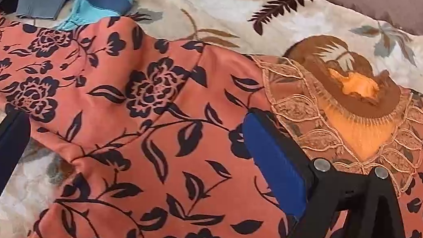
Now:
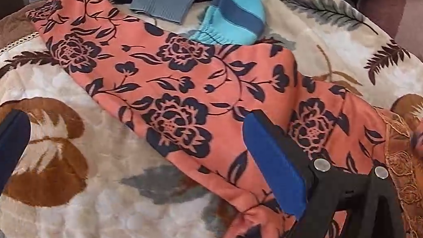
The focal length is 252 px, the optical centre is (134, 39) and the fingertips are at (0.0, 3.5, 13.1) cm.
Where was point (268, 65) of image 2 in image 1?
[104, 35]
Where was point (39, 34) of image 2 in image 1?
out of view
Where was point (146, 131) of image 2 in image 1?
[4, 107]
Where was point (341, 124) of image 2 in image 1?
[195, 77]
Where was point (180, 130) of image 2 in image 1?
[35, 103]
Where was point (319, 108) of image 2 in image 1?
[167, 65]
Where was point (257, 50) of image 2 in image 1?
[100, 24]
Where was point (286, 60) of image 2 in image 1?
[123, 27]
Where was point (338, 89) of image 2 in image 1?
[194, 44]
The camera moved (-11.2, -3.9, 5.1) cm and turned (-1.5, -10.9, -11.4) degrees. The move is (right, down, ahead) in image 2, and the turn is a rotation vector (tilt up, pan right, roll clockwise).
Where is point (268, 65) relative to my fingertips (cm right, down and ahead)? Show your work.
Match in image 1: (104, 35)
Lens distortion: too large to triangulate
Depth by eye ≈ 22.4 cm
Right of the camera ≈ 13.3 cm
Down from the camera ≈ 2.6 cm
Offset = (right, down, depth) - fingertips = (13.3, 2.6, 22.4) - (0.0, 3.5, 13.1) = (13.3, -0.9, 9.3) cm
Between the fingers? no
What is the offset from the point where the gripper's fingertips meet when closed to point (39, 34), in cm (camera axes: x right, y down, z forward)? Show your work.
Match in image 1: out of view, so can't triangulate
Depth by eye ≈ 34.9 cm
Right of the camera ≈ -13.9 cm
Down from the camera ≈ -0.6 cm
Offset = (right, down, depth) - fingertips = (-13.9, -0.6, 34.9) - (0.0, 3.5, 13.1) = (-13.9, -4.1, 21.8) cm
Between the fingers? no
